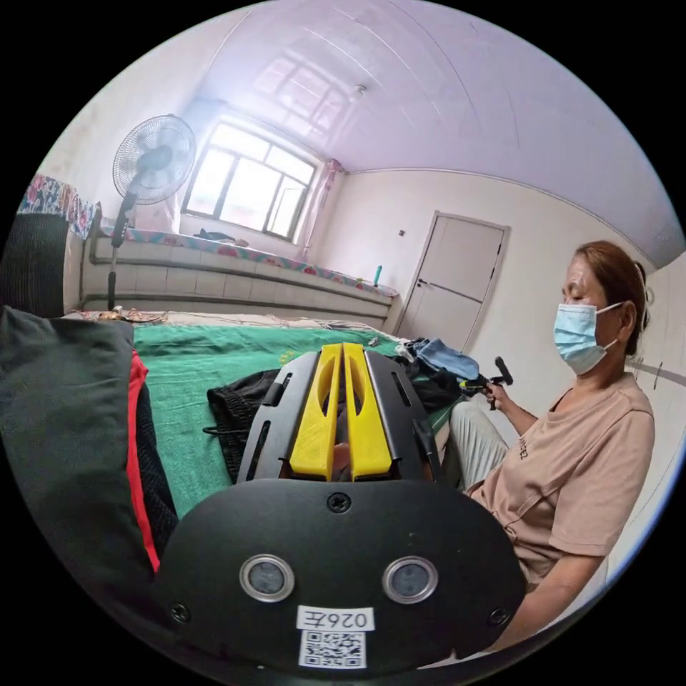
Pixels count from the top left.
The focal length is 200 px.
Question: Tell me which of the spot at column 274, row 248 and the spot at column 233, row 250 sits nearer to the lens.
Answer: The spot at column 233, row 250

Question: Which one is more in the foreground, the spot at column 481, row 309 or the spot at column 326, row 236?
Answer: The spot at column 481, row 309

Question: Which of the spot at column 376, row 287 and the spot at column 179, row 358 is at the greater distance from the camera?
Answer: The spot at column 376, row 287

Question: How far apart, point to point, are the spot at column 230, row 376 and the spot at column 326, row 236?
Answer: 14.4ft

